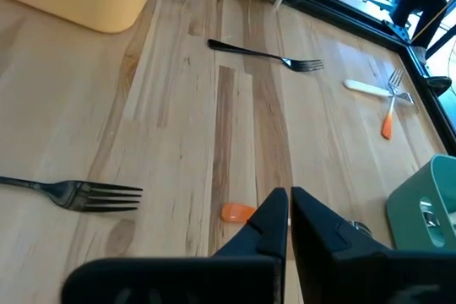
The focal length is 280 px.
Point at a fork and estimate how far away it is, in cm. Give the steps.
Location: (78, 195)
Opposite edges: (62, 207), (65, 180)
Span in the image = √((65 - 62)² + (207 - 180)²) = 27 px
Actual span ≈ 2.0 cm
Depth = focal length · actual span / span in the image = 280 · 2.0 / 27 = 20.7 cm
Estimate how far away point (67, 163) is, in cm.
21.1
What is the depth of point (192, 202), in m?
0.237
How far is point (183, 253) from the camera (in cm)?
21.3
